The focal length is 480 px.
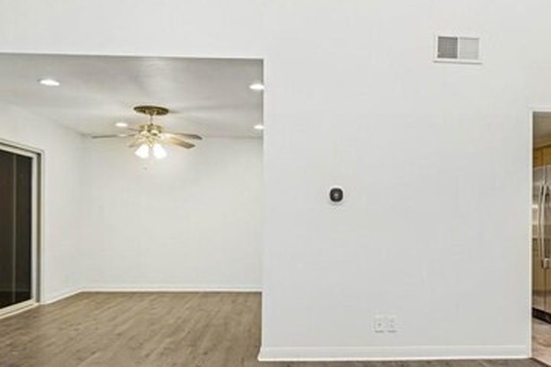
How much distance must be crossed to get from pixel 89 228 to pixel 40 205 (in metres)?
1.45

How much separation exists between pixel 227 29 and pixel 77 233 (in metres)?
5.01

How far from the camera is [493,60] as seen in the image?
423cm

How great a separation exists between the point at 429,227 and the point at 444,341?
102 cm

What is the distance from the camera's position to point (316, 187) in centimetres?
419

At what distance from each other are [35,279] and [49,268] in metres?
0.23

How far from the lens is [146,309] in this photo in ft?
21.3

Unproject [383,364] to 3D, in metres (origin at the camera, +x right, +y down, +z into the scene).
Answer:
(0.91, 1.53, 3.94)

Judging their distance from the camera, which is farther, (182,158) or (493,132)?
(182,158)

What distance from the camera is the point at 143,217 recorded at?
8.20m

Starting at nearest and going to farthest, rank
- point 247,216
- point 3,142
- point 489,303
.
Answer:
point 489,303 → point 3,142 → point 247,216

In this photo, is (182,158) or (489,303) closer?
(489,303)

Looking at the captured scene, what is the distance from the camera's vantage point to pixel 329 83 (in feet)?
13.9

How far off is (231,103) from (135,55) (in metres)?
1.67

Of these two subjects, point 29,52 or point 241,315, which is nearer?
point 29,52

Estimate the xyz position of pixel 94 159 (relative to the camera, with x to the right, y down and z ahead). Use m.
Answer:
(-2.98, -0.38, 8.23)

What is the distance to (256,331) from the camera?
5232 millimetres

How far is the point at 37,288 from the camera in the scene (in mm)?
6781

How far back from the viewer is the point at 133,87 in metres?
5.16

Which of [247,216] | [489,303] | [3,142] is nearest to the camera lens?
[489,303]

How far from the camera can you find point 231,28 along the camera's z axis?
14.0ft

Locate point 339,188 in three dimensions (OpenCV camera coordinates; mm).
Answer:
(560, 52, 4174)

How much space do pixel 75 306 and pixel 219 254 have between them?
235cm
